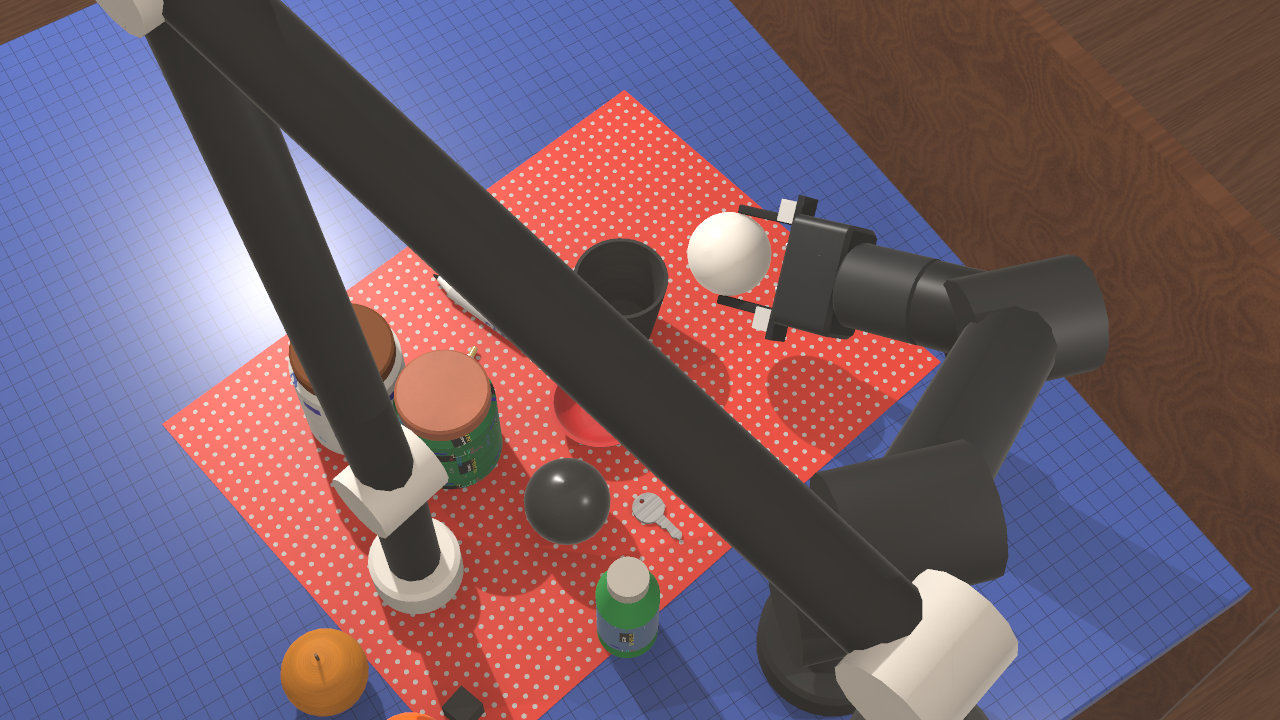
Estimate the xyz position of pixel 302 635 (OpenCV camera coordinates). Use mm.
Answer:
(-246, 201, 1137)

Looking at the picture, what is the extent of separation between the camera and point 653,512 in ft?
4.033

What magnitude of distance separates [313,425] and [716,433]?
2.116 feet

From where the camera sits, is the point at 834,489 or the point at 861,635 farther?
the point at 834,489

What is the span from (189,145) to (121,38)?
0.148 metres

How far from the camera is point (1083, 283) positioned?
1054 millimetres

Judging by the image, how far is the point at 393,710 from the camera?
1.154 m

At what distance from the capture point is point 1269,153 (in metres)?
2.505

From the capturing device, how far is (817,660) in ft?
3.469

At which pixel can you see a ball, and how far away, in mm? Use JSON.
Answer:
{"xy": [729, 253], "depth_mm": 1194}

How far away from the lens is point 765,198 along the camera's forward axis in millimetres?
1382

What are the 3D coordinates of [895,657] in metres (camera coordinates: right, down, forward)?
(0.104, 0.121, 0.636)

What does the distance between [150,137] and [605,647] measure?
633 mm

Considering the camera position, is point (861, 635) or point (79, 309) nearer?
point (861, 635)

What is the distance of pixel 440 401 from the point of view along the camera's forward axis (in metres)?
1.167

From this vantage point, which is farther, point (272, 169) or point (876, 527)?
point (876, 527)

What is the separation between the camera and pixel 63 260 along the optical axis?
134.2cm

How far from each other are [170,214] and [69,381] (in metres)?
0.176
